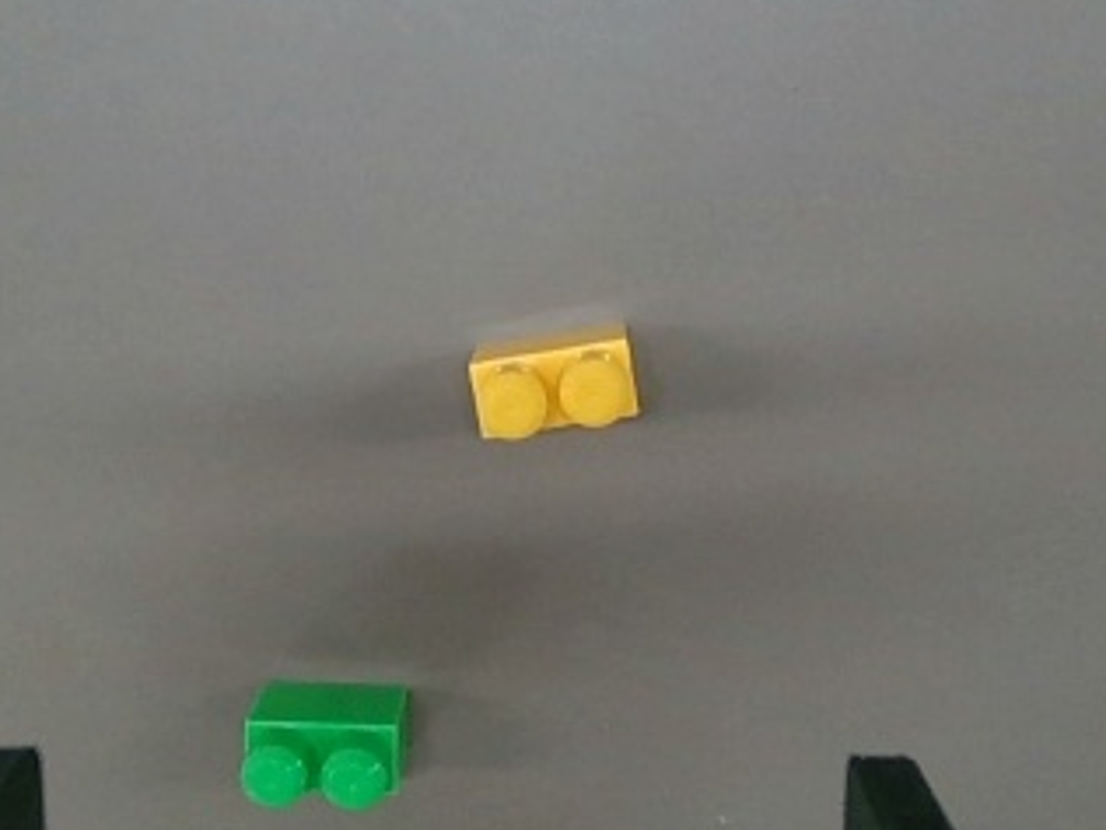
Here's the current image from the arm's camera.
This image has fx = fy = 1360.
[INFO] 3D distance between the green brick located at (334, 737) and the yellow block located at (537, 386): 0.170 m
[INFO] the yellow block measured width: 0.035 m
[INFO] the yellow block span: 0.061 m
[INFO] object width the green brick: 0.063 m
